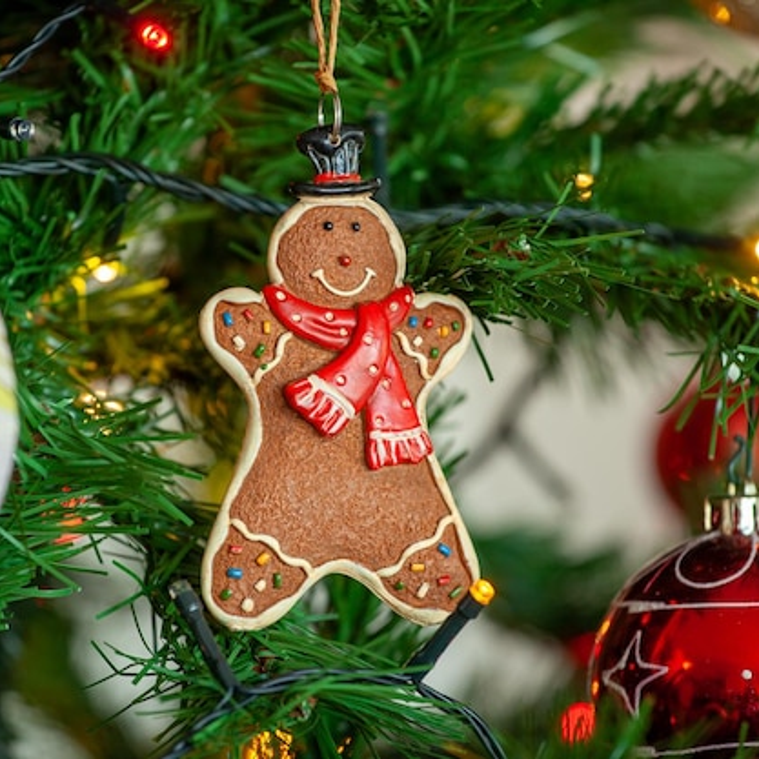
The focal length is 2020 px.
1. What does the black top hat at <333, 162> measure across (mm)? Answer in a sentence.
I'd say 18 millimeters.
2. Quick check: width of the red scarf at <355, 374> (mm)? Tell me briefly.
Somewhere near 32 millimeters.
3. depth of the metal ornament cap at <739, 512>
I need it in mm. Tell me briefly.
Somewhere near 448 millimeters.
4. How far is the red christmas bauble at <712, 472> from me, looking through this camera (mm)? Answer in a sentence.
The camera is 571 millimeters from the red christmas bauble at <712, 472>.
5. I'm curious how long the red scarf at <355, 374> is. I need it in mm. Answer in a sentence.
I'd guess 46 millimeters.
